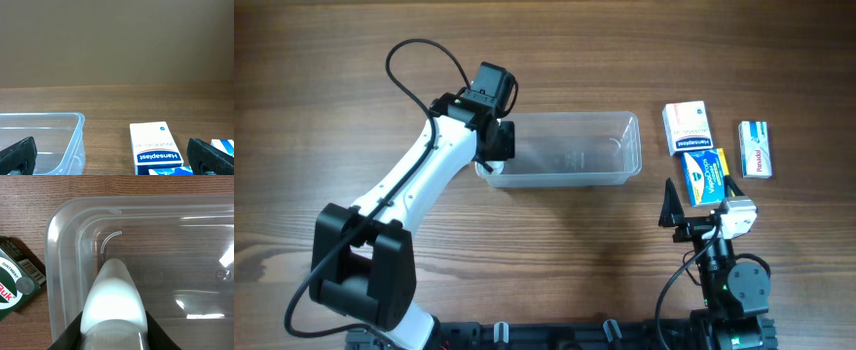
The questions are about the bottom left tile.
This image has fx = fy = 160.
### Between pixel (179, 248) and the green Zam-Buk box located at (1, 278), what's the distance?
184 mm

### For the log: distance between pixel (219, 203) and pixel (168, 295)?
roughly 113 mm

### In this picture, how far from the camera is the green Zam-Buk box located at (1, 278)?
Roughly 152 mm from the viewpoint.

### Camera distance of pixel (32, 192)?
Roughly 161 mm from the viewpoint.

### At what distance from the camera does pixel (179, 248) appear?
It's 174 mm away.

